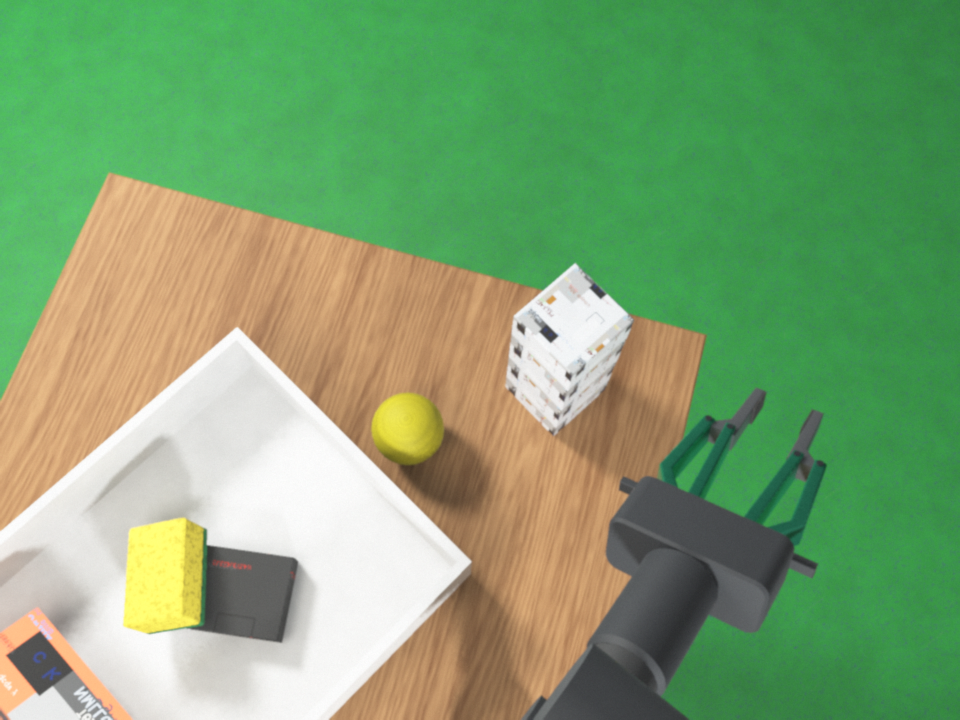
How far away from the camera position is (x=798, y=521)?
1.932ft

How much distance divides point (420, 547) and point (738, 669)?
80.0 cm

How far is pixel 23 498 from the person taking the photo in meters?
0.926

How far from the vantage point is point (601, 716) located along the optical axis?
0.346 meters

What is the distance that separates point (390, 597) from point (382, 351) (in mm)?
238

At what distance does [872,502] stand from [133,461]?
117.3cm

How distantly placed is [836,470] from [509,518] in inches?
34.66

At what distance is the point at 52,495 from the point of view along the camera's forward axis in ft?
2.794

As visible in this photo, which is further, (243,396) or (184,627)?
(243,396)

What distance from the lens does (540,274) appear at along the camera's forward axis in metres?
1.722

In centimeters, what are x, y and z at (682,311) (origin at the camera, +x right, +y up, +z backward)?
(34.6, 8.3, -170.2)

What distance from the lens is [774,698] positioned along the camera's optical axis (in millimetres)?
1494

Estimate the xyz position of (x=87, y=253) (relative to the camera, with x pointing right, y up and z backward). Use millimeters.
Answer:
(-398, 108, -1010)

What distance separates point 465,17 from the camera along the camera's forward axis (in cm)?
189.9

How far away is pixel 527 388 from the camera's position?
2.983 ft

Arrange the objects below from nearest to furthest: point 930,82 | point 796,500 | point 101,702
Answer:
point 101,702 < point 796,500 < point 930,82

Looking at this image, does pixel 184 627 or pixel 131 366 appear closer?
pixel 184 627
